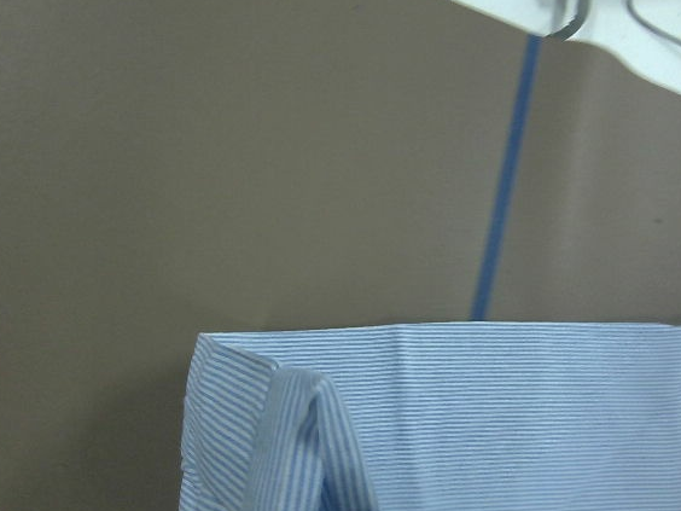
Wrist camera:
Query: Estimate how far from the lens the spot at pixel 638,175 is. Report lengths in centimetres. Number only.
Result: 41.3
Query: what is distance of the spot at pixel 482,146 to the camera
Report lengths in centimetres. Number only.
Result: 38.7
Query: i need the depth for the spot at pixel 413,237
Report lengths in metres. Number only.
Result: 0.355
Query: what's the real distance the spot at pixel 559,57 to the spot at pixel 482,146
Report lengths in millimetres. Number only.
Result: 108
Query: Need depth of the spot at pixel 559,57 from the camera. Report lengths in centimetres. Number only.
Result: 42.6
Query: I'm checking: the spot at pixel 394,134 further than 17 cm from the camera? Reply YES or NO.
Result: YES
